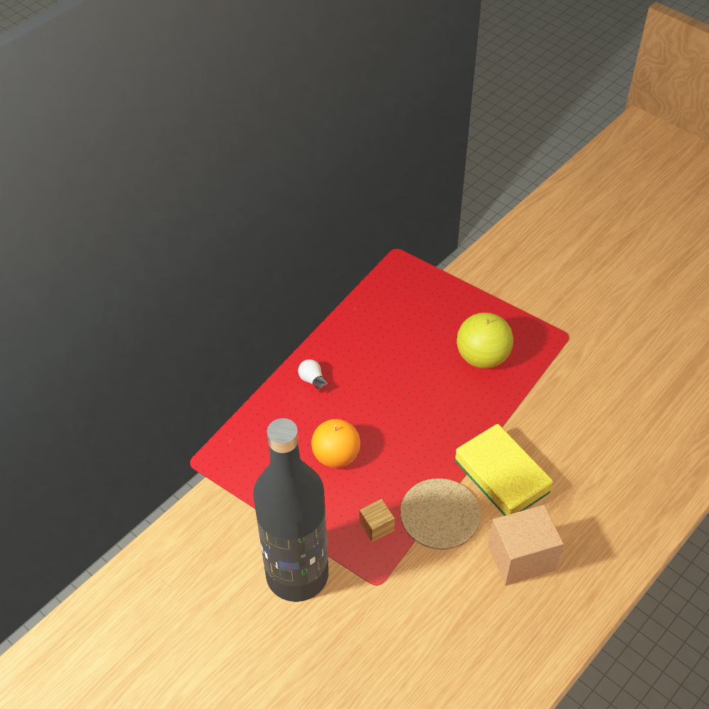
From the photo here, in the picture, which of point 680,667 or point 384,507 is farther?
point 680,667

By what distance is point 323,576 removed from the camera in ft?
4.11

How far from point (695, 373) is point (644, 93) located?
57.4 cm

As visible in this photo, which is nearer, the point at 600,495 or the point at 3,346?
the point at 600,495

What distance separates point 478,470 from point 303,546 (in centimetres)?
28.4

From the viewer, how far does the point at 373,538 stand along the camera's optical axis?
1.30 metres

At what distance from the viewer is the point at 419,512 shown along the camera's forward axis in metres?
1.33

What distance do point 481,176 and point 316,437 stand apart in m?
1.42

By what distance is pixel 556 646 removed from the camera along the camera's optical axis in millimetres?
1225

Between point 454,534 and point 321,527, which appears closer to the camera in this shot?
point 321,527

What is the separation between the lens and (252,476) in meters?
1.37

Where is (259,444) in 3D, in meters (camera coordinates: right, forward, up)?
(-0.124, 1.399, -0.119)

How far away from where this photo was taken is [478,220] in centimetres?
251.5

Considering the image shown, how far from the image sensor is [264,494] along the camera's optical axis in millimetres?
1112

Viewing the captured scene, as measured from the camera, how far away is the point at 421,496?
1343mm

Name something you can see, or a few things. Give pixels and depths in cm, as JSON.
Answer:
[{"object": "block", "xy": [376, 520], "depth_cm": 129.1}, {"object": "bulb", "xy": [313, 374], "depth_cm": 143.9}]

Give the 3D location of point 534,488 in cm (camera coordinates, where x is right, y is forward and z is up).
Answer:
(22.4, 132.2, -16.6)

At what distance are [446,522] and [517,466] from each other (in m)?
0.12
